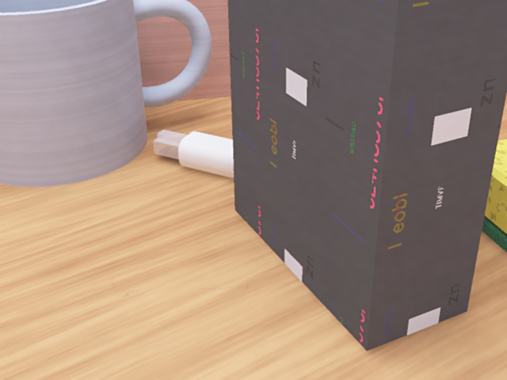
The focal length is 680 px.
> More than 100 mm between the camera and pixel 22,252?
Yes
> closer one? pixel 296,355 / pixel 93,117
Pixel 296,355
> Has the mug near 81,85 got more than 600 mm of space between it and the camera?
No
